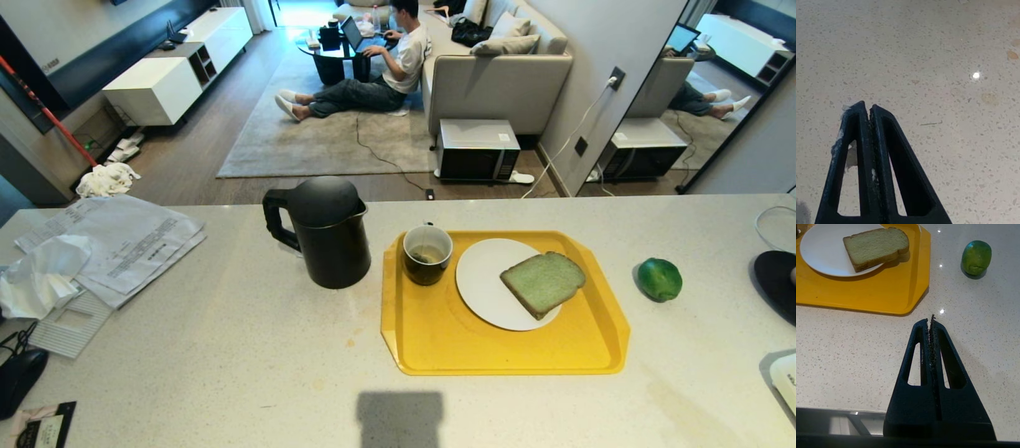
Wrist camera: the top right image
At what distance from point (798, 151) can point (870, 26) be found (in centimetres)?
20.4

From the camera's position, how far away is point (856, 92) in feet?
1.28

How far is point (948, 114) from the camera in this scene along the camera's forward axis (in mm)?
395

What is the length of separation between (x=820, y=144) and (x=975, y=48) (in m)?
0.24

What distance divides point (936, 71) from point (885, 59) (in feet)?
0.21

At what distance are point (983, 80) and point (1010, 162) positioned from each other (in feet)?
0.35

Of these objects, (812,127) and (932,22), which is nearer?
(812,127)

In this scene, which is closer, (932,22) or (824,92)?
(824,92)

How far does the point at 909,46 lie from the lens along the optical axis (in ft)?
1.45

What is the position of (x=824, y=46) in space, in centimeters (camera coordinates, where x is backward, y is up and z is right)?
(-41.9, 8.5, -10.7)

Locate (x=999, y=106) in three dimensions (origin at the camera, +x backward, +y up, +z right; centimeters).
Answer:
(-41.3, 0.6, 10.2)

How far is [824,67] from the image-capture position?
0.40 m

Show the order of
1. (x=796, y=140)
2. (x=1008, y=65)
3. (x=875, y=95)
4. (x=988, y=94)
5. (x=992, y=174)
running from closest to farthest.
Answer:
(x=796, y=140) < (x=992, y=174) < (x=875, y=95) < (x=988, y=94) < (x=1008, y=65)

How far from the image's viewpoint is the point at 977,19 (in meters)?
0.49

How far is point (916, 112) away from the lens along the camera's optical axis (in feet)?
1.28

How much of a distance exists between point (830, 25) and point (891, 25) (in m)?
0.08

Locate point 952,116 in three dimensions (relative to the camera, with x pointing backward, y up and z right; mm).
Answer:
(-394, -6, 47)

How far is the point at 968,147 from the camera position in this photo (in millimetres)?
377

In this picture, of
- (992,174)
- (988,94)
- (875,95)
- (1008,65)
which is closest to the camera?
(992,174)

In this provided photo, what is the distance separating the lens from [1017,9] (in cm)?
50.9

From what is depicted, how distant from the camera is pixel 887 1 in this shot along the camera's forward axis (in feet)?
1.58

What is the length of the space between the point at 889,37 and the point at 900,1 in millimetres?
71
